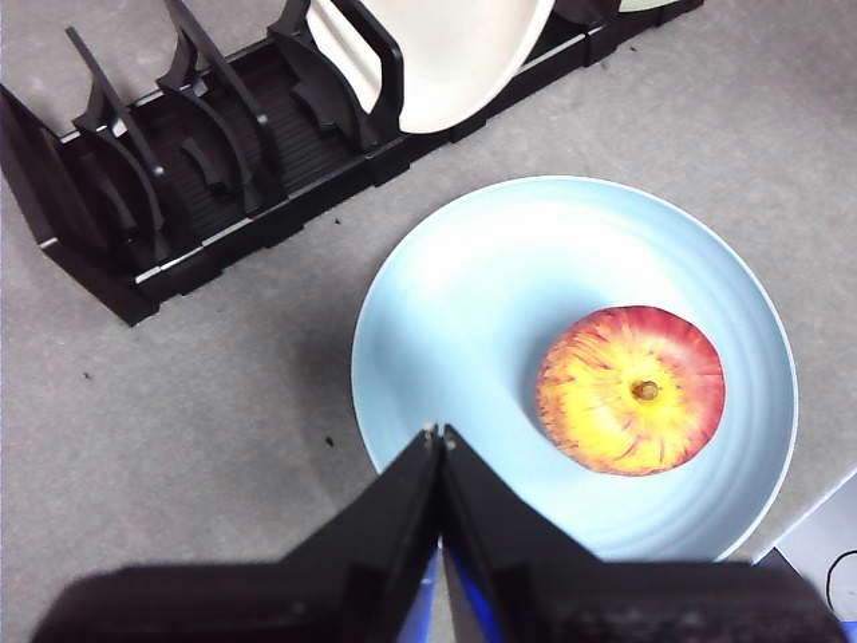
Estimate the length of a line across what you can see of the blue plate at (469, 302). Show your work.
Actual size ~ 21.0 cm
Opposite edges: (377, 277), (793, 442)
Size in pixels = sqrt((793 - 377)**2 + (442 - 277)**2) = 448 px
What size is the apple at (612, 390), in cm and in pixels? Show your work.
Actual size ~ 7.7 cm
Opposite edges: (536, 390), (725, 390)
Size in pixels = 725 - 536 = 189 px
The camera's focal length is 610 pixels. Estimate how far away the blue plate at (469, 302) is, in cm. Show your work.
Depth = focal length * actual size / size in pixels = 610 * 21.0 / 448 = 28.6 cm
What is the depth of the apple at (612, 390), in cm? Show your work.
Depth = focal length * actual size / size in pixels = 610 * 7.7 / 189 = 24.9 cm
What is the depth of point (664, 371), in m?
0.252
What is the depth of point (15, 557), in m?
0.269
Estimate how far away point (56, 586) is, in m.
0.265
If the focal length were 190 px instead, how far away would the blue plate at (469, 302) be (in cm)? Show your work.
Depth = focal length * actual size / size in pixels = 190 * 21.0 / 448 = 8.9 cm
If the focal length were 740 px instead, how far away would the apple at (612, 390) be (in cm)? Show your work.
Depth = focal length * actual size / size in pixels = 740 * 7.7 / 189 = 30.1 cm
